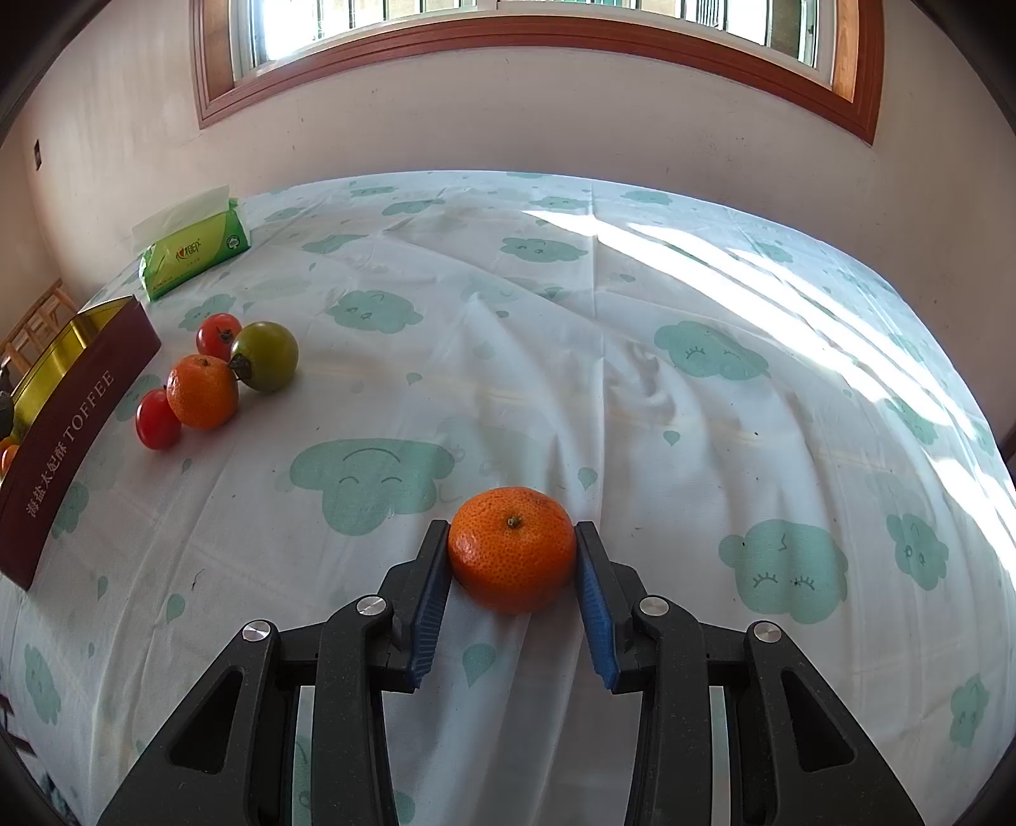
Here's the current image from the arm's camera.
Q1. Looking at the picture, what's the actual width of the mandarin at pixel (x=509, y=537)? Give it in cm. Format: JSON
A1. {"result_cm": 3.5}

Q2. For this photo, is the green tissue pack at pixel (x=209, y=213) or the mandarin at pixel (x=509, y=537) closer to the camera? Format: JSON
A2. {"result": "mandarin"}

